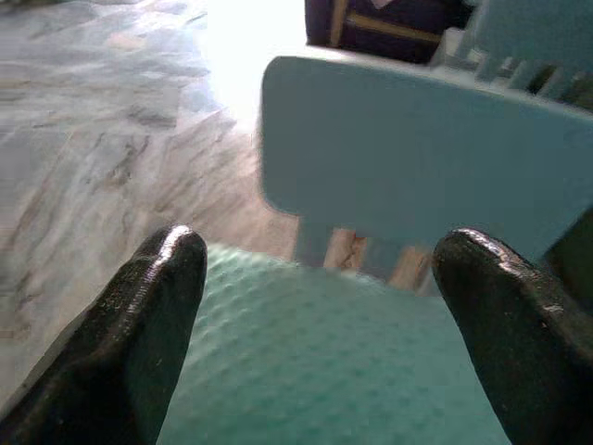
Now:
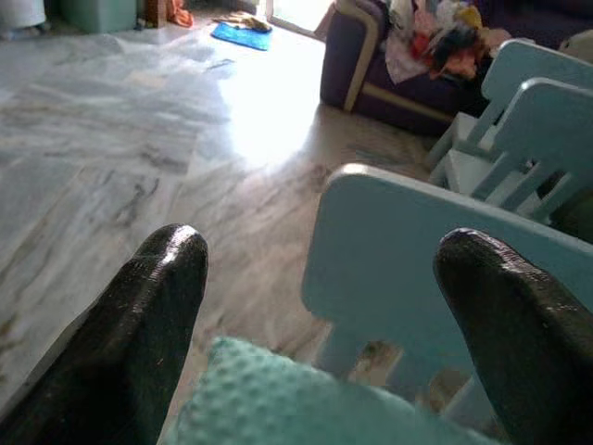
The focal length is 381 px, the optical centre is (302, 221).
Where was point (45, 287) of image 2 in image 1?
[53, 246]
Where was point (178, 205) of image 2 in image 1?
[170, 158]
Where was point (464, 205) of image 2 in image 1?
[398, 73]
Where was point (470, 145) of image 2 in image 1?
[458, 60]
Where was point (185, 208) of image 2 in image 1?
[177, 160]
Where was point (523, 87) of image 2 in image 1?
out of view
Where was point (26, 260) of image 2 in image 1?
[32, 224]
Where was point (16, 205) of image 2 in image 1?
[14, 176]
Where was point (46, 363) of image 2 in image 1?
on the gripper
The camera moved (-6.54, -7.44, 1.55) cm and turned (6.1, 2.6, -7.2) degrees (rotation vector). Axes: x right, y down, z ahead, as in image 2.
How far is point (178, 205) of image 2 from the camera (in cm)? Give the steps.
In image 1: (170, 158)
Lens distortion: small
With the camera's turn undone = (170, 158) rotated by (-6.1, -2.6, 7.2) degrees = (159, 181)
Disparity in y = 181 - 205 = -24 px
Pixels from centre = 181 - 221 = -40 px
Depth = (focal length * move down - pixels from centre * move ahead) / disparity = (381 * (-7.44) - (-40) * 1.55) / (-24) = (-2834.64 - (-62)) / (-24) = -2772.64 / (-24) = 115.5 cm
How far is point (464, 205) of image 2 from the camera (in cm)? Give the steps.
In image 1: (398, 73)
Lens distortion: small
With the camera's turn undone = (398, 73) rotated by (-6.1, -2.6, 7.2) degrees = (391, 131)
Disparity in y = 131 - 205 = -74 px
Pixels from centre = 131 - 221 = -90 px
Depth = (focal length * move down - pixels from centre * move ahead) / disparity = (381 * (-7.44) - (-90) * 1.55) / (-74) = (-2834.64 - (-139.5)) / (-74) = -2695.14 / (-74) = 36.4 cm
